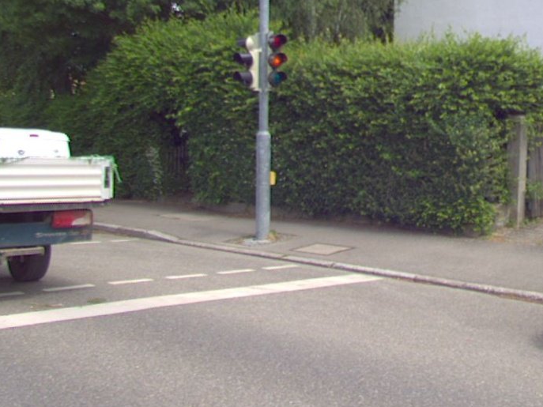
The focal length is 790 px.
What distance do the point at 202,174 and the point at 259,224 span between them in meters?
2.58

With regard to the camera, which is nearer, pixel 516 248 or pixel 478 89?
pixel 516 248

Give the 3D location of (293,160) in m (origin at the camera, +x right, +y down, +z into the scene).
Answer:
(0.41, -0.73, 14.02)

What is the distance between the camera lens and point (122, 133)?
18691 millimetres

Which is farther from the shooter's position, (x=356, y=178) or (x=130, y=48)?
(x=130, y=48)

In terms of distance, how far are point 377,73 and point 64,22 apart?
28.8 feet

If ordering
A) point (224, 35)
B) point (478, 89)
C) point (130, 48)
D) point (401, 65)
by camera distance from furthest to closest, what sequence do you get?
point (130, 48), point (224, 35), point (401, 65), point (478, 89)

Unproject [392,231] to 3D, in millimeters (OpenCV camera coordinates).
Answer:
(1910, 442, 12392)

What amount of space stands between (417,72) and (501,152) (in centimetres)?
176

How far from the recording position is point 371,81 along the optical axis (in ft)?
40.7

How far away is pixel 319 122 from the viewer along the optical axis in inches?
533

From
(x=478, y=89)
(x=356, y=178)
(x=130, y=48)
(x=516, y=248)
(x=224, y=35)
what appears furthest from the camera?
(x=130, y=48)

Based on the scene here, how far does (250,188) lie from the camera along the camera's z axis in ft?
50.1

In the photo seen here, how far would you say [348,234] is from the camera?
12.6 metres

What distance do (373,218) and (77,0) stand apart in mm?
8771

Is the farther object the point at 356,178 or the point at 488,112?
the point at 356,178

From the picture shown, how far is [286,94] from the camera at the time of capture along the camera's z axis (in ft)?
46.0

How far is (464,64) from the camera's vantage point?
11.1 metres

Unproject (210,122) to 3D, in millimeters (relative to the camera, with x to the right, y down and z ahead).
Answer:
(-1158, -1578, 15962)

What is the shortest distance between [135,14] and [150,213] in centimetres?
1177

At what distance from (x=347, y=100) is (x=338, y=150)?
84 cm

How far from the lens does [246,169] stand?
15.3 meters

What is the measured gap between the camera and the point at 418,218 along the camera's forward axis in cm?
1200
